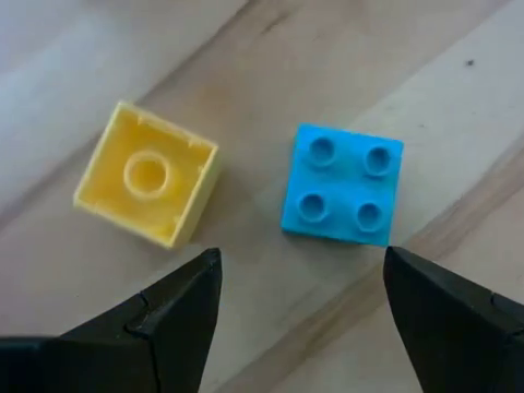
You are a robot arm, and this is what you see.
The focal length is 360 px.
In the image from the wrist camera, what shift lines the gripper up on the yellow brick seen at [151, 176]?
left: 4.5 cm, then up: 2.7 cm
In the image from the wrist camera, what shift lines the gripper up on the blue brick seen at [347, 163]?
right: 1.2 cm, then up: 3.0 cm
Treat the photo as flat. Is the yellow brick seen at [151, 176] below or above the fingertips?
above
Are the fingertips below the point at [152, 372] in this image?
no
